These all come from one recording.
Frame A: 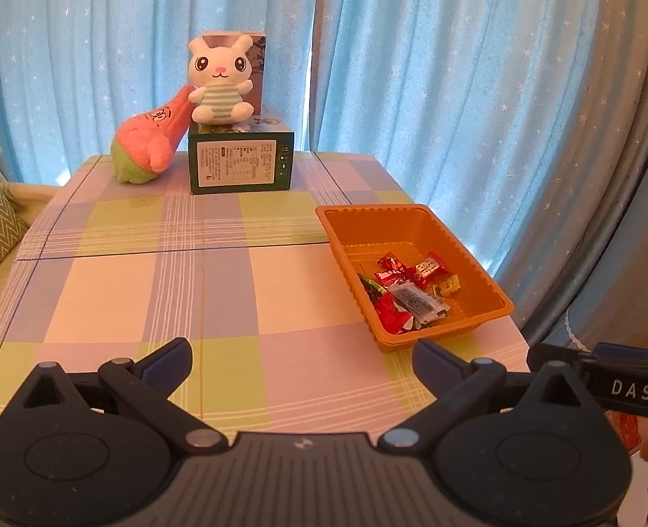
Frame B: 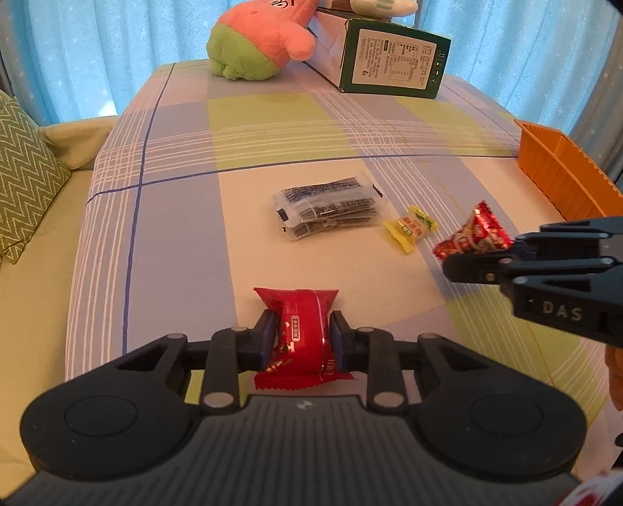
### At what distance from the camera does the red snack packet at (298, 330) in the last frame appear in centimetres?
Roughly 13.5 cm.

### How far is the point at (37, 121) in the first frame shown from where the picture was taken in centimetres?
I'd estimate 83.7 cm.

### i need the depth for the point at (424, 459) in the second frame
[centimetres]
It's 4.0 cm away.

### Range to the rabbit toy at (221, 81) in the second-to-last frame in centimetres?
Maybe 53.8 cm.

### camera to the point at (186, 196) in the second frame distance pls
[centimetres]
Looks like 23.3 cm.

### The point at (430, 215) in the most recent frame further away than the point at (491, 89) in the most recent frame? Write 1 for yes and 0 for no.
0

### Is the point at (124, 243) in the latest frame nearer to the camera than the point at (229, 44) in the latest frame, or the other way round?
the point at (124, 243) in the latest frame

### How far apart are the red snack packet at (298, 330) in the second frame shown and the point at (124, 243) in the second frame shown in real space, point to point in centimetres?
~15.7 cm

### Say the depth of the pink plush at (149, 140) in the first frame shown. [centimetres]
Somewhere near 58.2 cm.

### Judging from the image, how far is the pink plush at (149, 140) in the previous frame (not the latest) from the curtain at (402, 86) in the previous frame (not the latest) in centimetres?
It's about 66.3 cm.

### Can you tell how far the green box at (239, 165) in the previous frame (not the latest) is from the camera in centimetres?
That's 61.6 cm.

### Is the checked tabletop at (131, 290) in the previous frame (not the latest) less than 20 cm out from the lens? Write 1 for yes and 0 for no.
0

